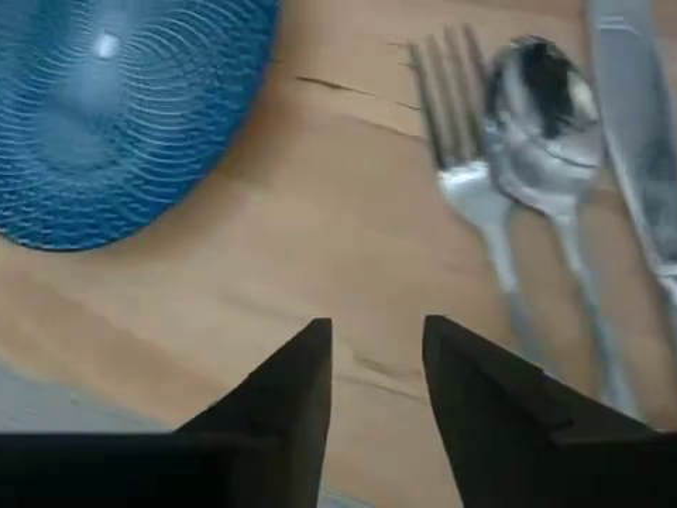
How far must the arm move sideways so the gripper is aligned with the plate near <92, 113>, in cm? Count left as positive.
+13.6
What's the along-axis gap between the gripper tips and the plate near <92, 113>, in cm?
15.2
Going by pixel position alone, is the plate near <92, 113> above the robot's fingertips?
yes
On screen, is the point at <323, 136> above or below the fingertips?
above
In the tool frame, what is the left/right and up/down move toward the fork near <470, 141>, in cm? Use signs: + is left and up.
-4.3, +3.5
